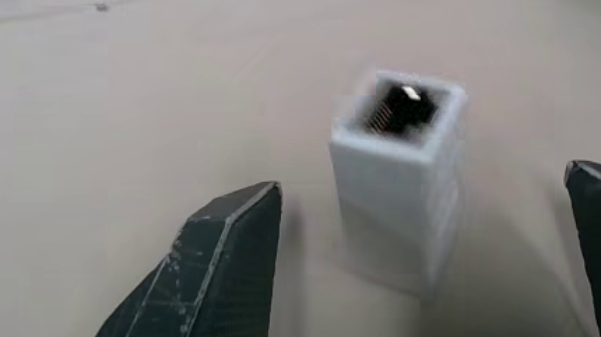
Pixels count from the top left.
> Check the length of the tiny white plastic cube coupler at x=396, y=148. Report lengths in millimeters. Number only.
40
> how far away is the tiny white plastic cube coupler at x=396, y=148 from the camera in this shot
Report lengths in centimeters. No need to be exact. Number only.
9
